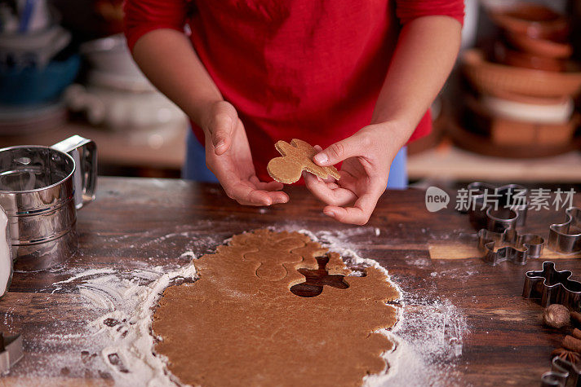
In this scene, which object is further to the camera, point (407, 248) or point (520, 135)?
point (520, 135)

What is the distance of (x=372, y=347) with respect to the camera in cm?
90

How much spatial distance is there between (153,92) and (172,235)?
1234 millimetres

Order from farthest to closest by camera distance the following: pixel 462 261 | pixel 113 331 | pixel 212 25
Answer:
pixel 212 25
pixel 462 261
pixel 113 331

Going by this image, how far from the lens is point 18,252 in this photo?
1.02m

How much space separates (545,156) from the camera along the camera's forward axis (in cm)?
238

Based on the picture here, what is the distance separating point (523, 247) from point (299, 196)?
473 mm

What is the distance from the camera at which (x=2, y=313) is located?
95cm

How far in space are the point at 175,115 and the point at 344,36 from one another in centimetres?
123

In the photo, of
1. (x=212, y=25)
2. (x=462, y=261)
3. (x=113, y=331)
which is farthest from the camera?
(x=212, y=25)

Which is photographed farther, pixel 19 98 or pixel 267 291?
pixel 19 98

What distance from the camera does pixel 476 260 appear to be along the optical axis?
1128 mm

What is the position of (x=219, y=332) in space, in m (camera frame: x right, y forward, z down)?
(-0.11, 0.92, 0.21)

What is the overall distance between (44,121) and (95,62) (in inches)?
11.8

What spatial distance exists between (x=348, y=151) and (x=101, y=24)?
1624 millimetres

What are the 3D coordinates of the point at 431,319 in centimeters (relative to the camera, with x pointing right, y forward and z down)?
(22, 97, 20)

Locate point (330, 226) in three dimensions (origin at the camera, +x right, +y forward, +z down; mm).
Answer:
(81, 1236, 67)

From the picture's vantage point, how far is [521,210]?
123cm

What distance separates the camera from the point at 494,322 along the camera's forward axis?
965 mm

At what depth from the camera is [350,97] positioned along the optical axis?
1368mm

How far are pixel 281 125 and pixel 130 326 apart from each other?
61 cm

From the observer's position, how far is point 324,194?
1.09 m

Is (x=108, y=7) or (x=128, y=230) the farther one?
(x=108, y=7)
